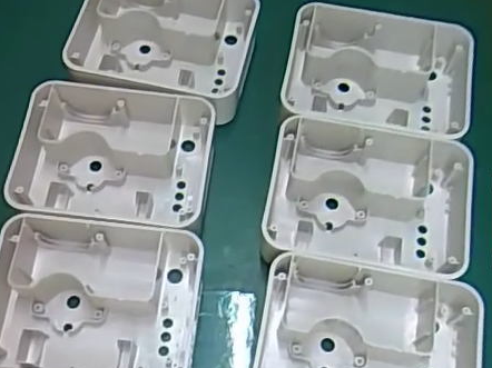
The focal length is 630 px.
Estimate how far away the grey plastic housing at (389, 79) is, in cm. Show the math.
Endpoints: (288, 55), (471, 83)
Real size ≈ 13.5 cm
Size in pixels = √((471 - 288)² + (83 - 55)²) = 185 px
Depth = focal length × real size / size in pixels = 630 × 13.5 / 185 = 46.0 cm
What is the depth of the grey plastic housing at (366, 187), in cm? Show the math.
Endpoints: (268, 187), (472, 206)
Real size ≈ 13.6 cm
Size in pixels = √((472 - 268)² + (206 - 187)²) = 205 px
Depth = focal length × real size / size in pixels = 630 × 13.6 / 205 = 41.8 cm
